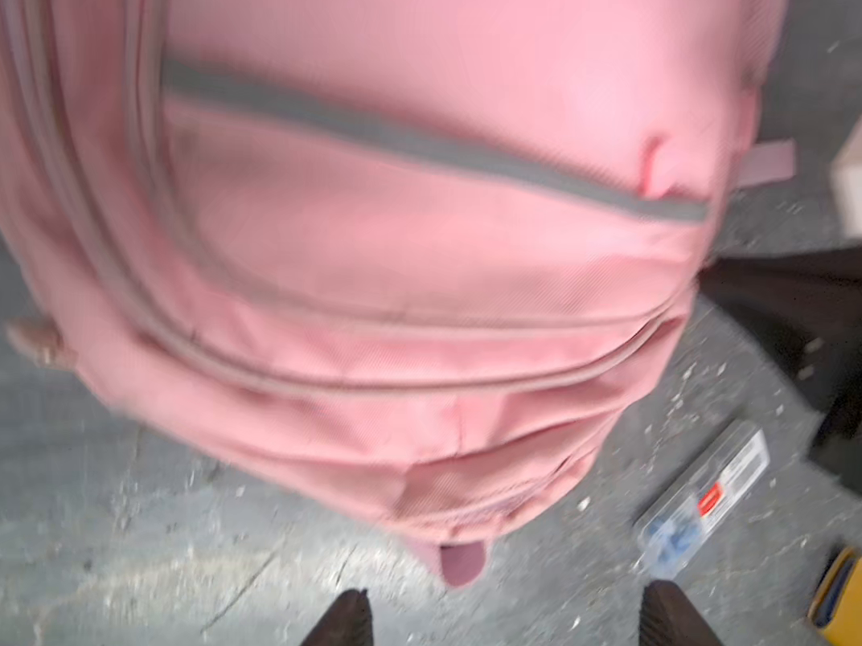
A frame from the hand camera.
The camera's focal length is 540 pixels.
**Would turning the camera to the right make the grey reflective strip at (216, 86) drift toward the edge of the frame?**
yes

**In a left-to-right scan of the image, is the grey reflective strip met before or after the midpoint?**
before

